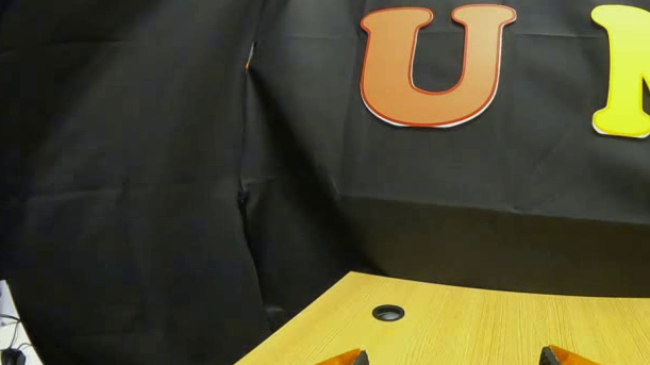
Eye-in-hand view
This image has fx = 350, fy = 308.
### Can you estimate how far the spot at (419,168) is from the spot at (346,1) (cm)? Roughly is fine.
Around 46 cm.

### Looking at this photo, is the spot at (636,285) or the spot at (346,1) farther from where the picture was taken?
The spot at (346,1).

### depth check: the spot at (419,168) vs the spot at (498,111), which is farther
The spot at (419,168).

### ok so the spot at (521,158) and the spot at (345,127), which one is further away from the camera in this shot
The spot at (345,127).

